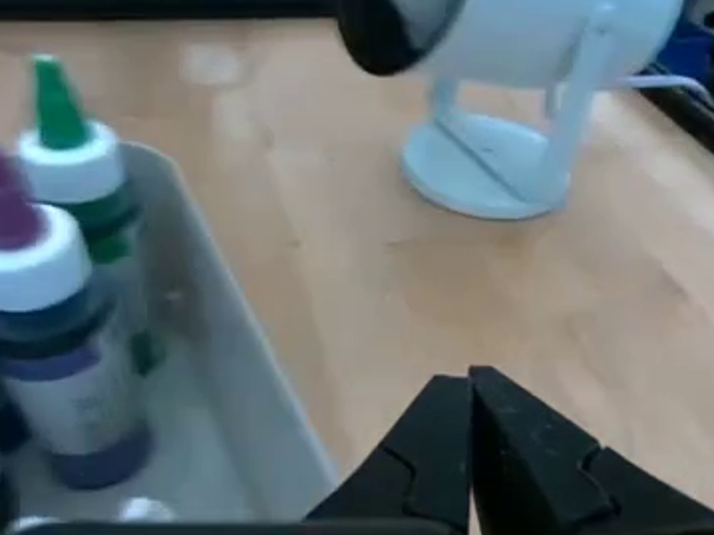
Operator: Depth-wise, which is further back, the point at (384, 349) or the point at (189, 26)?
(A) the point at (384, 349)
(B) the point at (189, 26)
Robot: B
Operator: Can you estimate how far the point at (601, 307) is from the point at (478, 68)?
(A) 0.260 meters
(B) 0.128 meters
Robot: B
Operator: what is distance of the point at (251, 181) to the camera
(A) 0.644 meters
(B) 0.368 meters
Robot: B
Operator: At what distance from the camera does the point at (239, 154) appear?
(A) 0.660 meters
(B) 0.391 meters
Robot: B
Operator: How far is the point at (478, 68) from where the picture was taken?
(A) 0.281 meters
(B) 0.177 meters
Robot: A
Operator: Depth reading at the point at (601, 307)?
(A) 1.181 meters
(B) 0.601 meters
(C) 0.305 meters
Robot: C
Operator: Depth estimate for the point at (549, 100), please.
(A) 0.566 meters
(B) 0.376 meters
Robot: B
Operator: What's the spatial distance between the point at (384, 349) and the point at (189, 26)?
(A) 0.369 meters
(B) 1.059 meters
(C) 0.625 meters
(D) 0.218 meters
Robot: A
